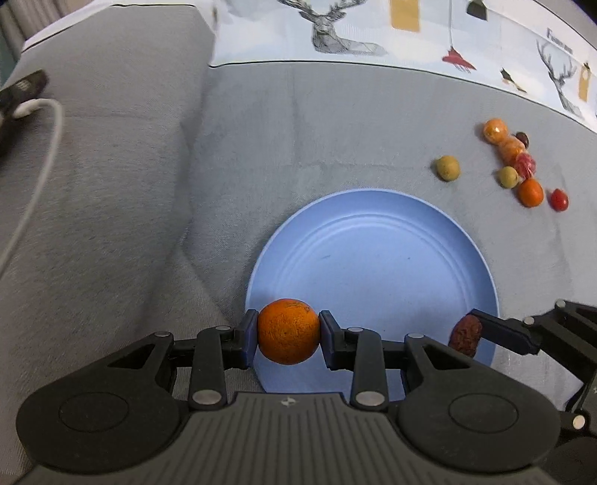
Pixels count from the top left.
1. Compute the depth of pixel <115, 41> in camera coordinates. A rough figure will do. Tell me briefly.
From the lens, pixel <115, 41> is about 149 mm away.
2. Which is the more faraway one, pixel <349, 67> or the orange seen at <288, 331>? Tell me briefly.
Looking at pixel <349, 67> and the orange seen at <288, 331>, the one further back is pixel <349, 67>.
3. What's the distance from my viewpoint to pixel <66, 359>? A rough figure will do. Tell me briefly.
The depth of pixel <66, 359> is 84 mm.
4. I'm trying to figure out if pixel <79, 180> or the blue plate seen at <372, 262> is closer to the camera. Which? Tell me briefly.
Of pixel <79, 180> and the blue plate seen at <372, 262>, nearest the camera position is pixel <79, 180>.
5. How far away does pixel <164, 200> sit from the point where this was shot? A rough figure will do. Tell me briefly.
The camera is separated from pixel <164, 200> by 159 mm.
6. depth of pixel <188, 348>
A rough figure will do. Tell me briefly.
Seen from the camera, pixel <188, 348> lies at a depth of 93 mm.
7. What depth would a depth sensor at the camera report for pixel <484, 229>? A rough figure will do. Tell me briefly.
Measured from the camera, pixel <484, 229> is 230 mm away.
